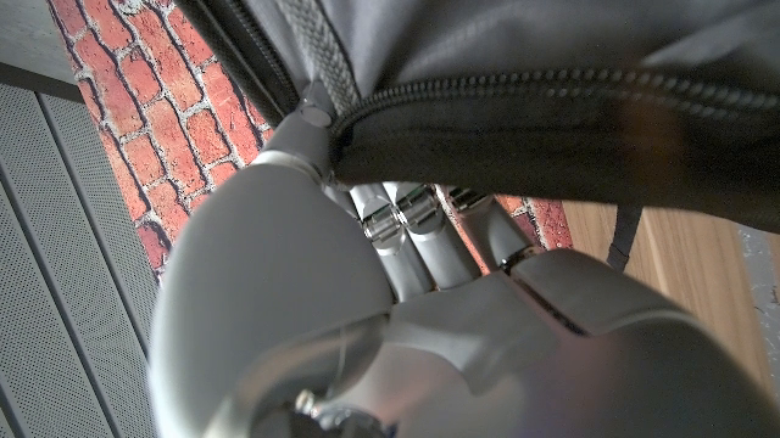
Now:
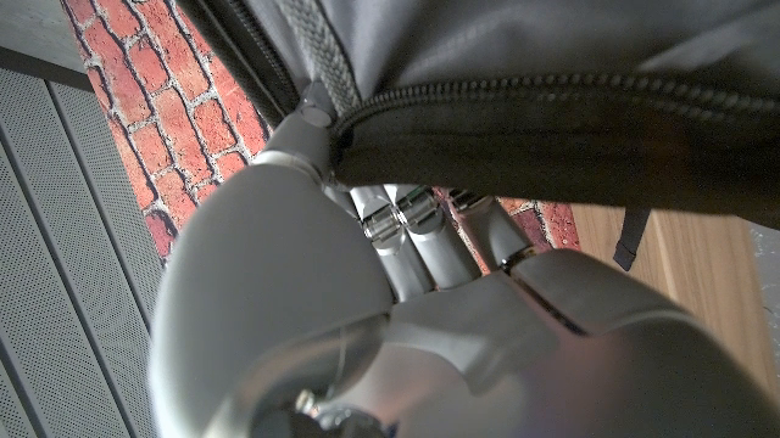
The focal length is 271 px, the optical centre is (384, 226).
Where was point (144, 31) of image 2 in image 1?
[136, 42]
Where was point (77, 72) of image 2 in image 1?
[68, 84]
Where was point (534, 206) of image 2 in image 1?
[527, 210]
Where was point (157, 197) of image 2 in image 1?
[150, 208]
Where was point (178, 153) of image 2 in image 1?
[171, 164]
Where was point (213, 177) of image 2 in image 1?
[207, 186]
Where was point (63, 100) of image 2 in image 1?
[54, 112]
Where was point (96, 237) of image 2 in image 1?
[87, 250]
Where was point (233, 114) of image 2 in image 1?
[226, 124]
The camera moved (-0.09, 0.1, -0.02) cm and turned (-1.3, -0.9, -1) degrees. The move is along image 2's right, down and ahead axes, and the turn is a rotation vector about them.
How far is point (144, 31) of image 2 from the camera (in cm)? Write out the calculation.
Same point in image 1: (136, 42)
Lens distortion: small, but non-square pixels can throw off triangulation
Depth by eye ≈ 51.3 cm
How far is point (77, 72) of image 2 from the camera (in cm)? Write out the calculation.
Same point in image 1: (68, 84)
Lens distortion: small, but non-square pixels can throw off triangulation
Depth by eye ≈ 116.4 cm
